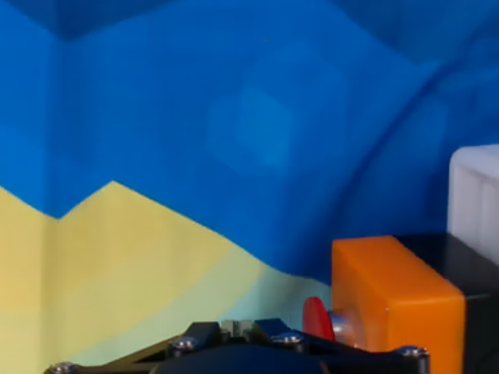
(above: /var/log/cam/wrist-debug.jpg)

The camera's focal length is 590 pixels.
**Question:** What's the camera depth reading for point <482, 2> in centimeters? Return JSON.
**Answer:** {"result_cm": 30.3}

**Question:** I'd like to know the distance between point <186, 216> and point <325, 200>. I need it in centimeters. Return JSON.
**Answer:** {"result_cm": 7.3}

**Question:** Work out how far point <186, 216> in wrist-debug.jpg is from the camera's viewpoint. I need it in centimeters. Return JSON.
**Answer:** {"result_cm": 28.7}

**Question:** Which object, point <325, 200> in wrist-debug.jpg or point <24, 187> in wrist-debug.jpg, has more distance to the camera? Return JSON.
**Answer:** {"result": "point <325, 200> in wrist-debug.jpg"}

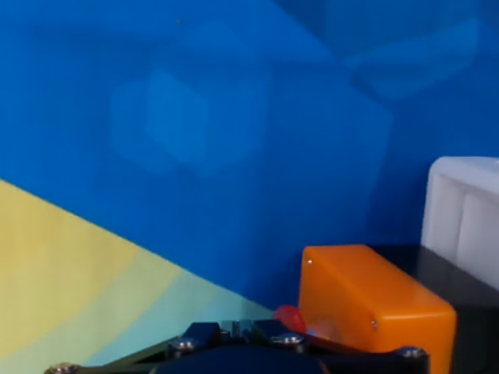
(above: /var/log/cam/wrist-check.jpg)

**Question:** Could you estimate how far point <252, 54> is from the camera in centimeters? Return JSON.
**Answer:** {"result_cm": 27.2}

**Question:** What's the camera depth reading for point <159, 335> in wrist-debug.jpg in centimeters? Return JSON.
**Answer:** {"result_cm": 29.9}

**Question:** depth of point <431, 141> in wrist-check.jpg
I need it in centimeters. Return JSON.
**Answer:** {"result_cm": 30.5}

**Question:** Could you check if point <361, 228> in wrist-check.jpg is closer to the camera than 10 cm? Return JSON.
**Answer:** {"result": false}

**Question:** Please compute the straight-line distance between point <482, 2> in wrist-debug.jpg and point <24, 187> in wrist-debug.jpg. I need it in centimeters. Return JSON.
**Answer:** {"result_cm": 24.1}

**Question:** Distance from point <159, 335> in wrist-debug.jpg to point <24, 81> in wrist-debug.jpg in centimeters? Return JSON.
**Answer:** {"result_cm": 13.8}

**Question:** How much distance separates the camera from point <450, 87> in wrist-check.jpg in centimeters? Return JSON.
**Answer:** {"result_cm": 29.9}

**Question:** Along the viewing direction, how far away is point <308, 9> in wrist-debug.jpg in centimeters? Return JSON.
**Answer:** {"result_cm": 27.8}

